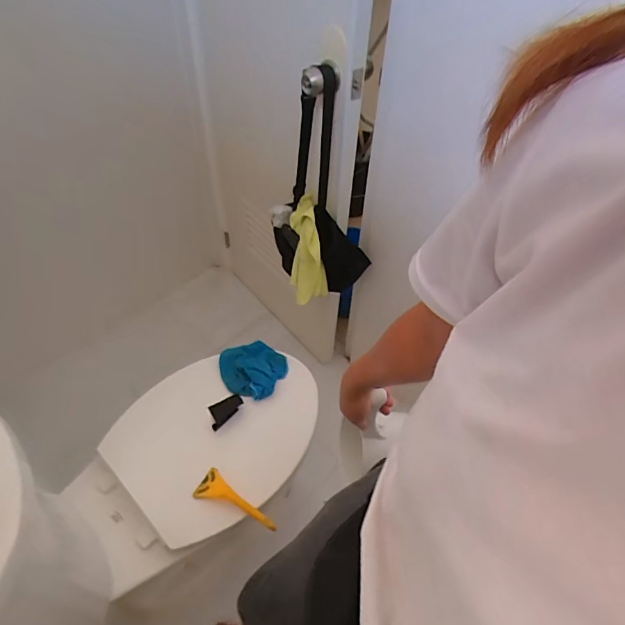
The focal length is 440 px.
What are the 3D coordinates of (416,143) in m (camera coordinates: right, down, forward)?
(0.260, -0.425, 1.107)

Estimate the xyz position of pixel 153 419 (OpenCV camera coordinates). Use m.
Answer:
(-0.327, 0.221, 0.919)

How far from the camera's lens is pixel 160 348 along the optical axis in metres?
1.508

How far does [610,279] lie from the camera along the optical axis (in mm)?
160

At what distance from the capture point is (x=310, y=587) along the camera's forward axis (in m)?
0.373

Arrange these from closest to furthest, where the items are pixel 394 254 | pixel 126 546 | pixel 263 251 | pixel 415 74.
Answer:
pixel 126 546, pixel 415 74, pixel 394 254, pixel 263 251

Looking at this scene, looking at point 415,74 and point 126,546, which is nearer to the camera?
point 126,546

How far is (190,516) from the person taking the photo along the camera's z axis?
32.00 inches

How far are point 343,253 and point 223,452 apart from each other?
0.544 m

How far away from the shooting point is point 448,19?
0.878 m

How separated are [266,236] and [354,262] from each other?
20.59 inches

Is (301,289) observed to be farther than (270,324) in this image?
No

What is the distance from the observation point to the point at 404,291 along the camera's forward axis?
4.460 ft

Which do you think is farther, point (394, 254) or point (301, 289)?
point (394, 254)

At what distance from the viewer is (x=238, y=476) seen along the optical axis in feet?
2.785

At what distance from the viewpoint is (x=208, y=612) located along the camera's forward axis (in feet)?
3.408

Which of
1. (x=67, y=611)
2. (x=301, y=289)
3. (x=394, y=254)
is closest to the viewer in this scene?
(x=67, y=611)

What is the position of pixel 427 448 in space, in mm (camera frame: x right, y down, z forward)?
(59, 71, 230)

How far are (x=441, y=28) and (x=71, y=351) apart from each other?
1.326 meters

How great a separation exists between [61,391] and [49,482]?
0.981 ft

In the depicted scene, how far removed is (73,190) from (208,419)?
0.704m

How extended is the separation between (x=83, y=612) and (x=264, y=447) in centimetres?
38.7

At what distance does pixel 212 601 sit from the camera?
1.053 meters
